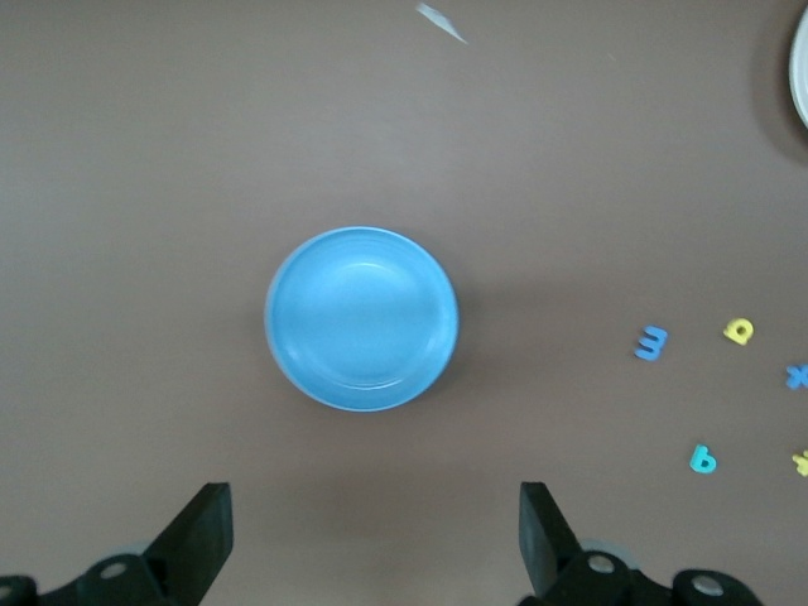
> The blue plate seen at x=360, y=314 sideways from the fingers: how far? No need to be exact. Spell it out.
Left: forty-one millimetres
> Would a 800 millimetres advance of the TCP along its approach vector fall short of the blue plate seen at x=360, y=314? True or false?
False
